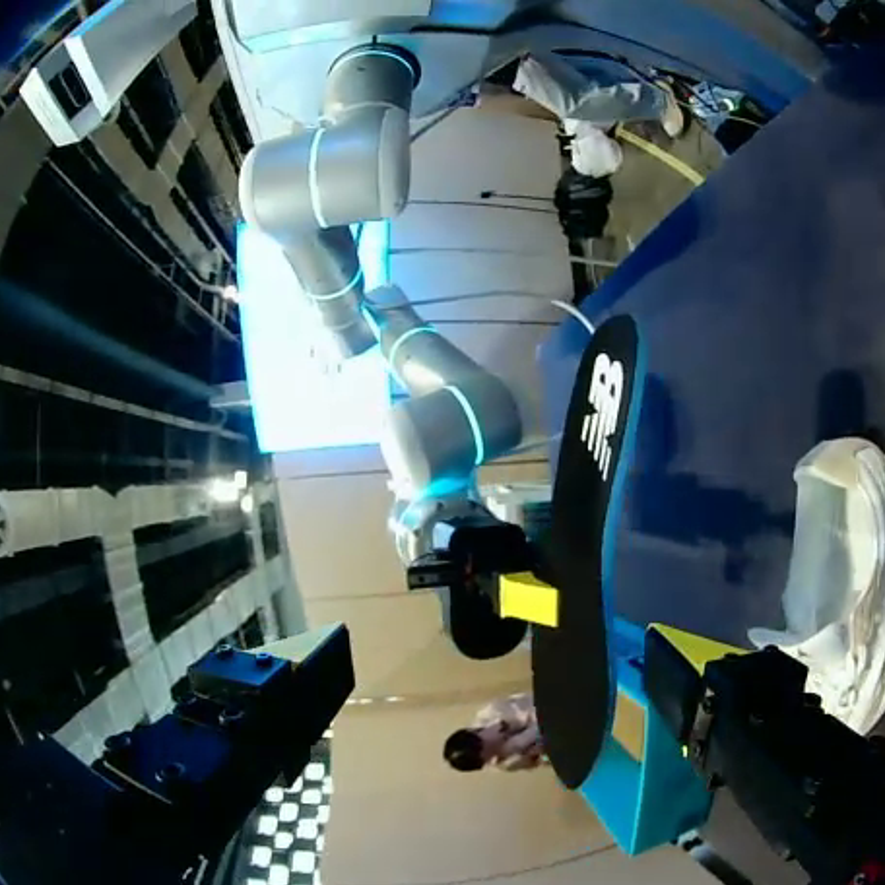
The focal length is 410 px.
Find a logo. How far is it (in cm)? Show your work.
Position in the image: (606, 377)
Opposite edges: (594, 459), (610, 359)
Apparent span = sqrt((610 - 594)^2 + (459 - 359)^2) = 101 px
Real span ≈ 4.7 cm
Distance from the camera = focal length * real span / apparent span = 410 * 4.7 / 101 = 19.1 cm
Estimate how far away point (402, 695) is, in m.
2.429
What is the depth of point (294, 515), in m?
2.118
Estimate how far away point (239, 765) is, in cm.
4.5
